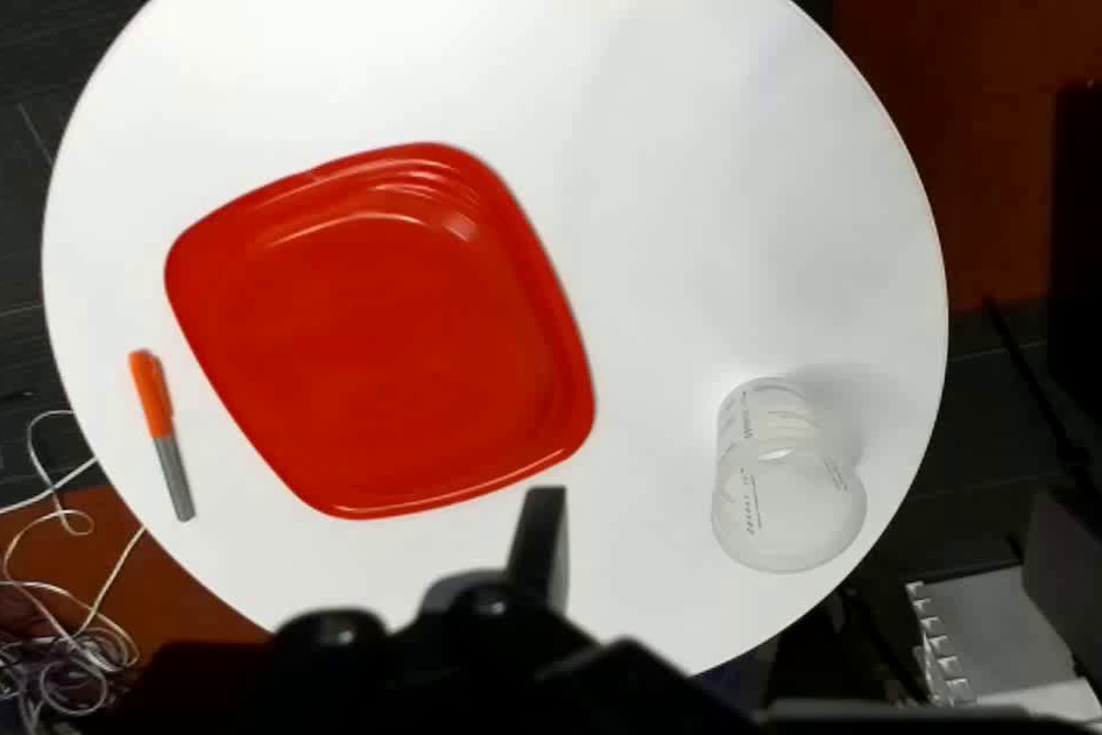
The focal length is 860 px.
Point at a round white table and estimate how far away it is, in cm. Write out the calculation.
Location: (697, 209)
Edge pixels: (50, 335), (947, 335)
Size in the image = 947 - 50 = 897 px
True size ≈ 61.9 cm
Depth = focal length * true size / size in the image = 860 * 61.9 / 897 = 59.3 cm
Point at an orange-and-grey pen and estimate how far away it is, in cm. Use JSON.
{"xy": [163, 432], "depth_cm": 62.0}
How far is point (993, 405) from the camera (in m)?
1.496
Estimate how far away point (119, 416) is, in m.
0.622
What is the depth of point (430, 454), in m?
0.622
